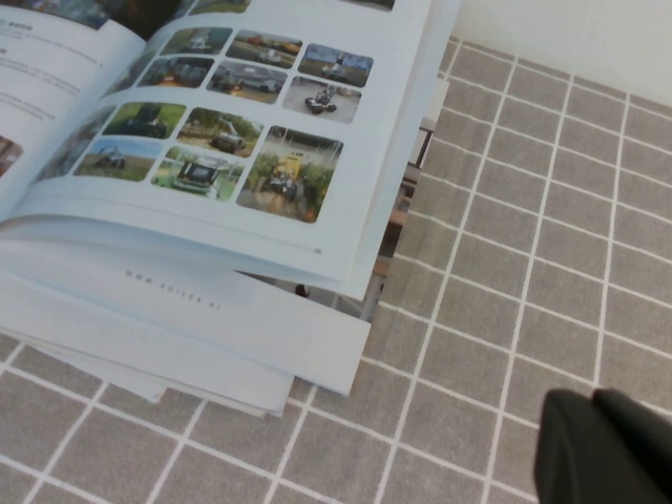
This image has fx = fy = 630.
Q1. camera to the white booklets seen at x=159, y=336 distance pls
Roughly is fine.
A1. 13 inches.

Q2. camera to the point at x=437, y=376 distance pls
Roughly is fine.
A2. 14 inches.

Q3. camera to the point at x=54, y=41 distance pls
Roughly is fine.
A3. 17 inches.

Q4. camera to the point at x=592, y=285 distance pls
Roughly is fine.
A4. 16 inches.

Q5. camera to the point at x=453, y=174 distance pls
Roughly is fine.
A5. 17 inches.

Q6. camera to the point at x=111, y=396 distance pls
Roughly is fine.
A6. 12 inches.

